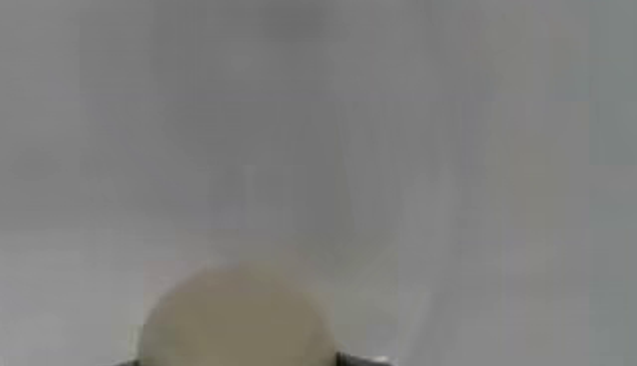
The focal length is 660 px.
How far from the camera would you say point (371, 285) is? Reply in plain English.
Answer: Estimated at 30.7 cm.
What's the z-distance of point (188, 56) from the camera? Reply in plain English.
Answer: Estimated at 27.8 cm.
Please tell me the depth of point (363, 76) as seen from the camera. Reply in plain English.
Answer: Its depth is about 30.1 cm.
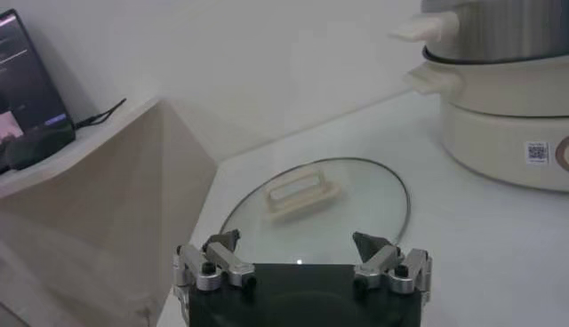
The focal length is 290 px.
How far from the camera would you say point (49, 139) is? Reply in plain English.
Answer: Estimated at 43.9 cm.
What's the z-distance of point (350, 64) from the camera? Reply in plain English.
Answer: Estimated at 62.5 cm.
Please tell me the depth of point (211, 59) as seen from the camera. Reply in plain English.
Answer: Its depth is about 61.8 cm.
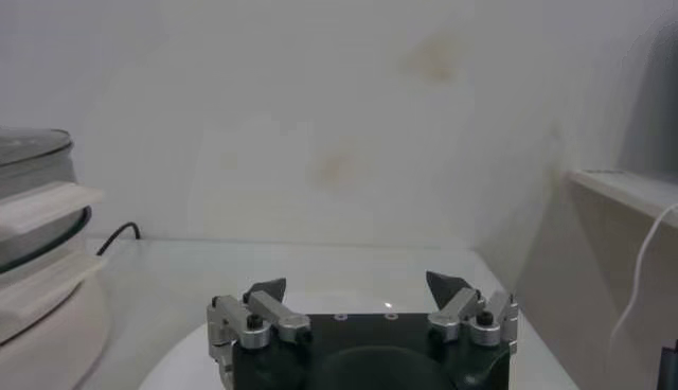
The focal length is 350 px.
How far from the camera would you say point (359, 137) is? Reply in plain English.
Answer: Estimated at 57.2 cm.
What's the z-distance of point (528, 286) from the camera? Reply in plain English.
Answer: Estimated at 66.0 cm.
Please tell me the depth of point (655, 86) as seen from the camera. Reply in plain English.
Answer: Its depth is about 54.3 cm.
